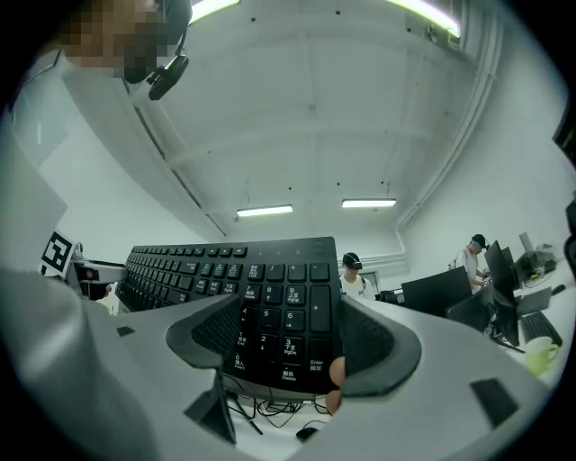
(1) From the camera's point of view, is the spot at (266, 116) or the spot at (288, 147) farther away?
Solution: The spot at (288, 147).
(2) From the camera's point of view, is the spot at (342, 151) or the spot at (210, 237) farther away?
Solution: The spot at (210, 237).
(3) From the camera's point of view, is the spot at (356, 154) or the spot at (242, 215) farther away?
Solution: The spot at (242, 215).
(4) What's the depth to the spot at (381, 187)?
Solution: 9.3 feet.
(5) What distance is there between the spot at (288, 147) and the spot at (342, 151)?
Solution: 3.3 feet.
